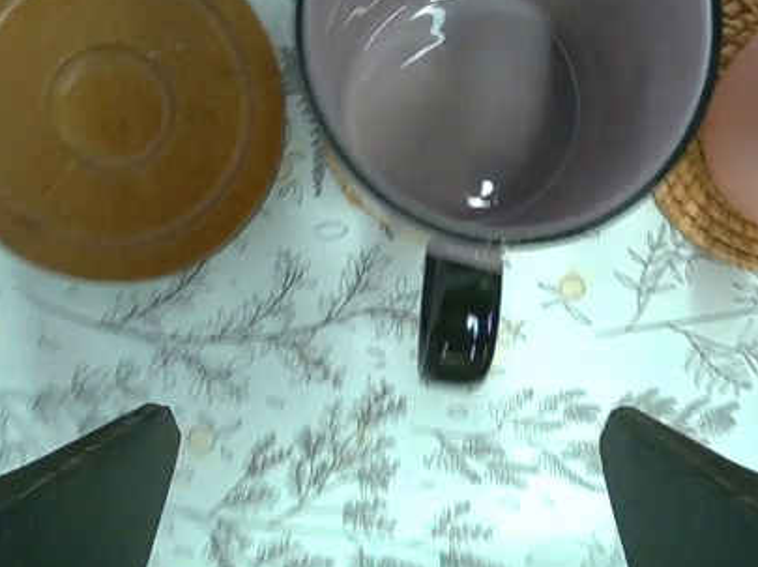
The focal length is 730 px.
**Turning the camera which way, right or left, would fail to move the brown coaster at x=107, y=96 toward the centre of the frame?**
right

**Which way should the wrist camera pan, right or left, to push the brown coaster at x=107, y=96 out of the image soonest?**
right

